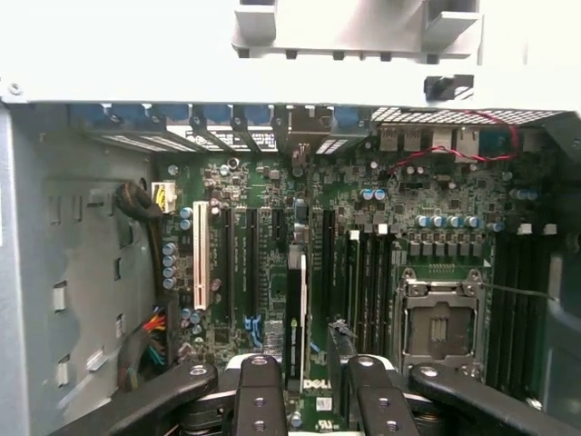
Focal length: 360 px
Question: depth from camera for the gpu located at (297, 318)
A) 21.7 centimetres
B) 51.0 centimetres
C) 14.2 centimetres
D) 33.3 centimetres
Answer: A

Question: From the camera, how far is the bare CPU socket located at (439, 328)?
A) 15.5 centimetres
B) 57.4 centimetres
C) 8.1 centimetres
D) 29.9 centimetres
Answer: D

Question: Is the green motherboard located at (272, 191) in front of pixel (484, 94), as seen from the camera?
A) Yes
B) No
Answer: B

